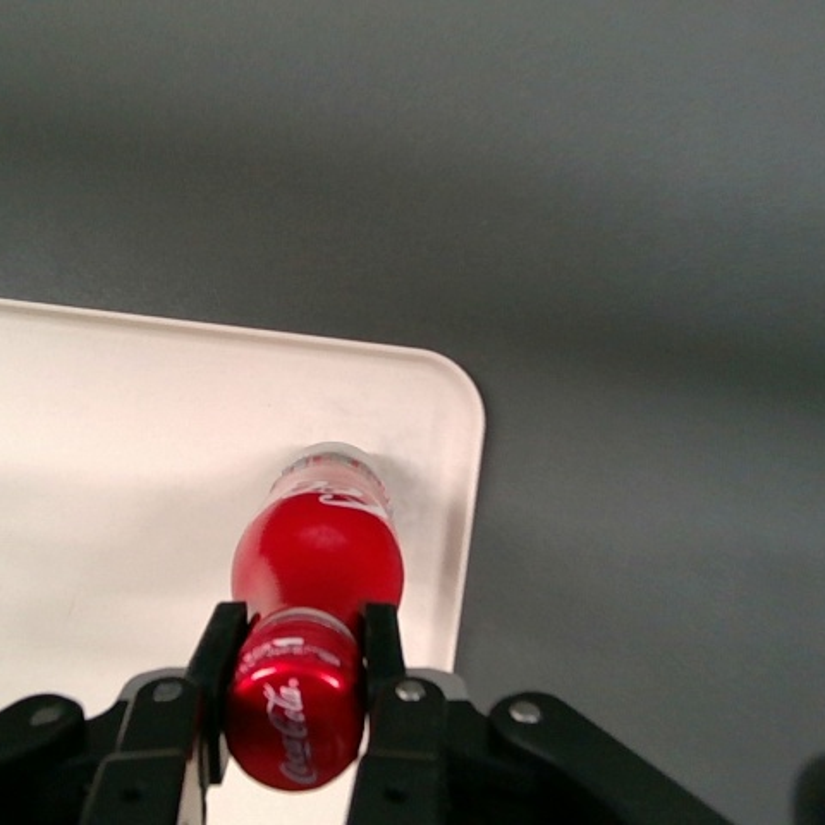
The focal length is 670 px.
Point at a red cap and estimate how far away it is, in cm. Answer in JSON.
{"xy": [293, 726], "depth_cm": 11.8}
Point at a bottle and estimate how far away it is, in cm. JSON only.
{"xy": [317, 557], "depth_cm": 16.6}
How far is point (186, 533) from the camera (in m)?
0.323
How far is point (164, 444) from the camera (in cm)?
32.4
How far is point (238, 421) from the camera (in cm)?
32.3
